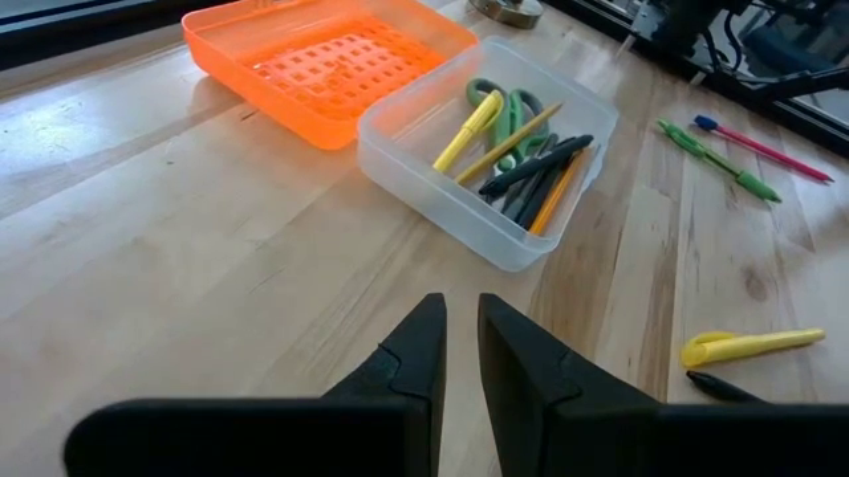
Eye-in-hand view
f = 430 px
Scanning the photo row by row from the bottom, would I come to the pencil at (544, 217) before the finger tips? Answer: no
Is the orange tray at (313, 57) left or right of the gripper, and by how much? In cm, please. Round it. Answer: 10 cm left
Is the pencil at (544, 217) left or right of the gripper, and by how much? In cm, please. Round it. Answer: 6 cm right
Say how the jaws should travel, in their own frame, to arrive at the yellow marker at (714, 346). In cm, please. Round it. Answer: 16 cm right, 9 cm down, 12 cm forward
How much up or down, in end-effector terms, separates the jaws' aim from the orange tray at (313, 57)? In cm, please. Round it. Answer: 8 cm up
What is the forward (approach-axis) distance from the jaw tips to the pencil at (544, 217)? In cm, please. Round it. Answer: 17 cm
